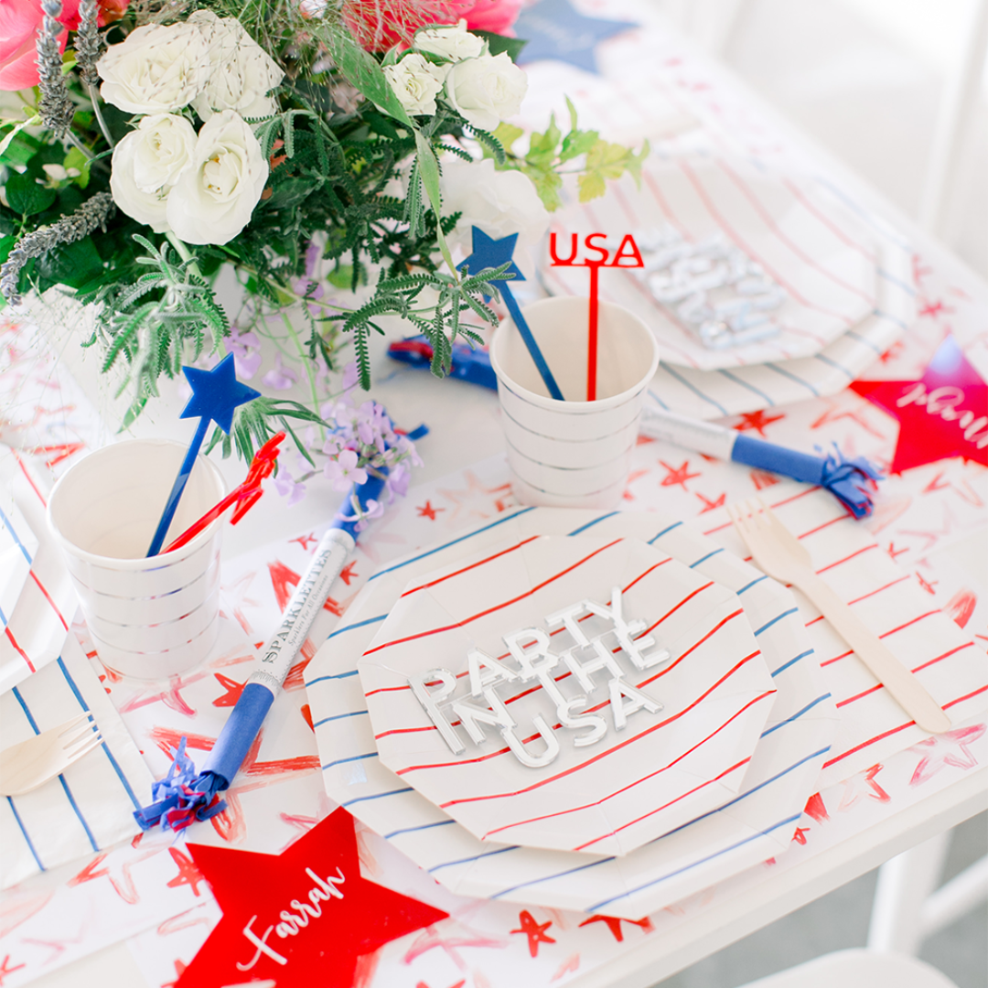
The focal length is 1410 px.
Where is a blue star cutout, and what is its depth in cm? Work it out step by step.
Position in the image: (217, 393)
Edge pixels: (179, 416), (245, 384)
Size in pixels = √((245 - 179)² + (416 - 384)²) = 73 px
Actual size ≈ 3.2 cm
Distance = focal length · actual size / size in pixels = 1410 · 3.2 / 73 = 61.8 cm
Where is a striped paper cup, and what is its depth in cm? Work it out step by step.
Position in the image: (118, 566)
Edge pixels: (118, 444), (165, 675)
Size in pixels = √((165 - 118)² + (675 - 444)²) = 236 px
Actual size ≈ 10.7 cm
Distance = focal length · actual size / size in pixels = 1410 · 10.7 / 236 = 63.9 cm
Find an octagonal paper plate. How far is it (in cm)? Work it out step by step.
Position in the image: (583, 872)
Edge pixels: (318, 737), (828, 745)
Size in pixels = √((828 - 318)² + (745 - 737)²) = 510 px
Actual size ≈ 21.7 cm
Distance = focal length · actual size / size in pixels = 1410 · 21.7 / 510 = 60.0 cm
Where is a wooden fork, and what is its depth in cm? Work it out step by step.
Position in the image: (832, 606)
Edge pixels: (737, 504), (945, 729)
Size in pixels = √((945 - 737)² + (729 - 504)²) = 306 px
Actual size ≈ 15.0 cm
Distance = focal length · actual size / size in pixels = 1410 · 15.0 / 306 = 69.1 cm
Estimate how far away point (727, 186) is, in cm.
90.6
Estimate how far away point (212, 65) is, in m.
0.610
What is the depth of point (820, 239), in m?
0.870
